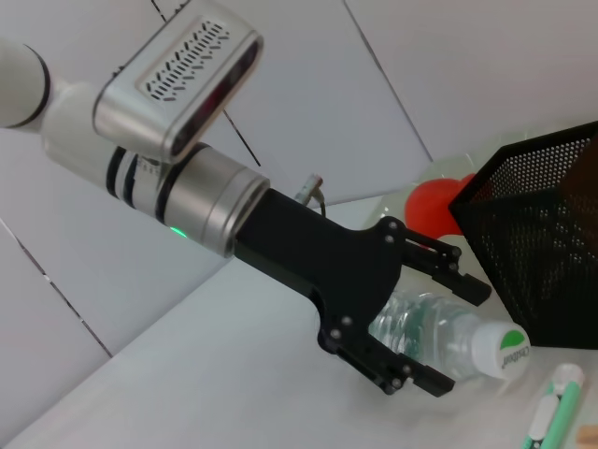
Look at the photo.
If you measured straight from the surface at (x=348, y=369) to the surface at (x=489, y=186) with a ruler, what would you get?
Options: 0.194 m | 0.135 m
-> 0.194 m
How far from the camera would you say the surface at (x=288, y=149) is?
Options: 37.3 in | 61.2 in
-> 37.3 in
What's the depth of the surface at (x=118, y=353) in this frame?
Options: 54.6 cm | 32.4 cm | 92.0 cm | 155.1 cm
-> 92.0 cm
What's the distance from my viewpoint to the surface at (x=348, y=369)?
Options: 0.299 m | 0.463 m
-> 0.463 m
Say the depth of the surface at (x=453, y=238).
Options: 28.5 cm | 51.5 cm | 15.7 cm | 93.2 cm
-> 51.5 cm
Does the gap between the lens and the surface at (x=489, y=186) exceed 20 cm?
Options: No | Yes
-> Yes
